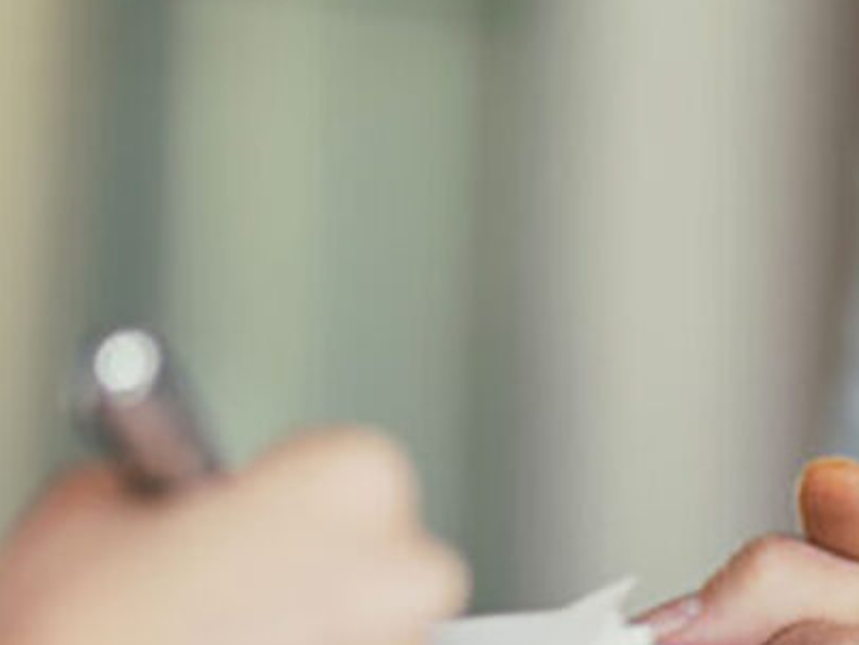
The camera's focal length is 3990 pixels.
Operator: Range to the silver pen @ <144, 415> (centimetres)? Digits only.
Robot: 78.7
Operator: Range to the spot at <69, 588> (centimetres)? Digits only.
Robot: 77.7
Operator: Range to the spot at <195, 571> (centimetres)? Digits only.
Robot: 78.0
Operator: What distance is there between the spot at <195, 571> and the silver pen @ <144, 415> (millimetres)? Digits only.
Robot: 33
